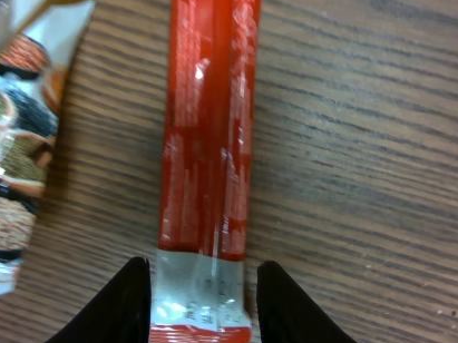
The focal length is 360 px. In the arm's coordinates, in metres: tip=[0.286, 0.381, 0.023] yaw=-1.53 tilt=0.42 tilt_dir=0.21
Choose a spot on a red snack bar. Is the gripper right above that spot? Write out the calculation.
Red snack bar: pixel (200, 317)
Going straight down, the gripper lands at: (211, 256)
Gap right in the image ≈ -0.004 m
Gap up in the image ≈ -0.021 m
Image right, in the arm's axes = (cos(yaw), sin(yaw)) = (cos(-1.53), sin(-1.53)) = (0.041, -0.999)
Image up, in the arm's axes = (-sin(yaw), cos(yaw)) = (0.999, 0.041)
Move = gap right × image right + gap up × image up = -0.004 × (0.041, -0.999) + (-0.021) × (0.999, 0.041) = (-0.021, 0.003) m
Goal = tip + move = (0.286, 0.381) + (-0.021, 0.003) = (0.265, 0.384) m
Length of the move = √((-0.021)² + 0.003²) = 0.021 m
Lined up (within 0.02 m)? 0.021 ≥ 0.02, so no
